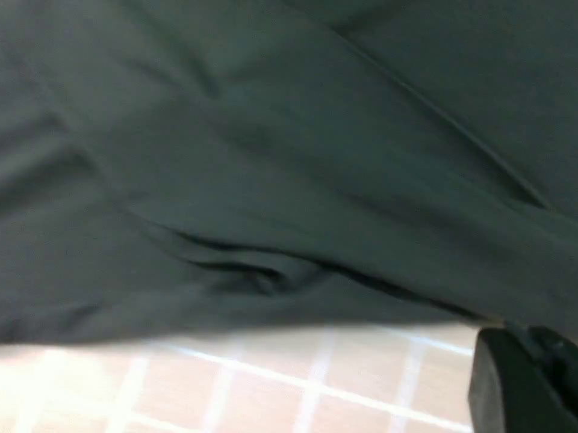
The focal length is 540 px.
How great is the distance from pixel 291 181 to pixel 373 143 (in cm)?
5.6

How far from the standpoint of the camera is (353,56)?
350 mm

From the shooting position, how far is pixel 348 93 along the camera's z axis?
342 millimetres

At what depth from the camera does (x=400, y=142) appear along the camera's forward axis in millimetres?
329

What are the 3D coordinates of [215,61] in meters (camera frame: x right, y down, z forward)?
(-0.047, -0.099, 0.354)

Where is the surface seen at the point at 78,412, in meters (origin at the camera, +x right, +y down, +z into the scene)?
(-0.112, 0.105, 0.296)

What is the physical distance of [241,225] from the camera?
321mm

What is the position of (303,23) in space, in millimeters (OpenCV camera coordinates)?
(10, -126, 358)

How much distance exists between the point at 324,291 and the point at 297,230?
0.130 ft

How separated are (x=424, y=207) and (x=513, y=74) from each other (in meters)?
0.105

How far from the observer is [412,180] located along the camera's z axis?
32.1 centimetres

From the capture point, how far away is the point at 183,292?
311 mm

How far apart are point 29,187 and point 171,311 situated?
11.8 cm

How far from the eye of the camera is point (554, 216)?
30.8cm

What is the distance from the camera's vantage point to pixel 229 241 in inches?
12.48

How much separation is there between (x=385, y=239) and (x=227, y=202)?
0.095 m

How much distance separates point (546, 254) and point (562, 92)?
105mm

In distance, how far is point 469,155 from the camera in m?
0.323
